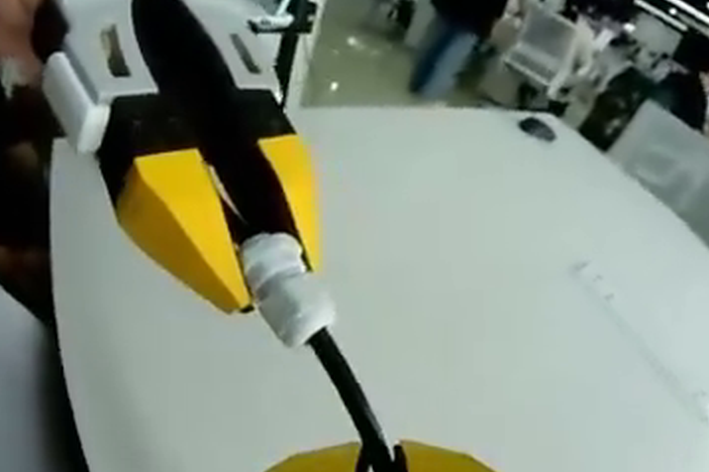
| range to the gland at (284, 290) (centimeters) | 10.7 |
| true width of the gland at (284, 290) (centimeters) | 1.8 |
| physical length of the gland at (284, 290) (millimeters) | 30 |
